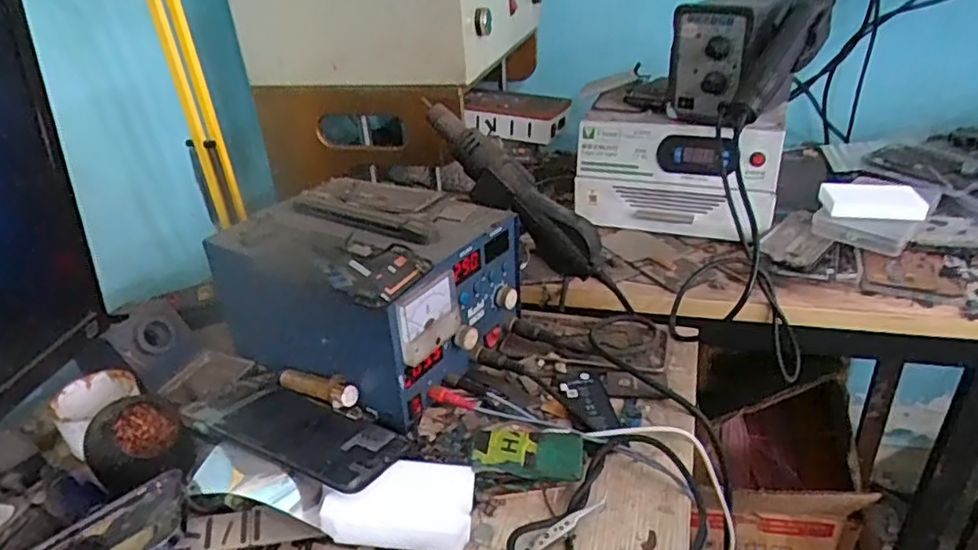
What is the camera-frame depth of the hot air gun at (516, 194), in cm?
61.8
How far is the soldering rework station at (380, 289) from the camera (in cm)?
59.7
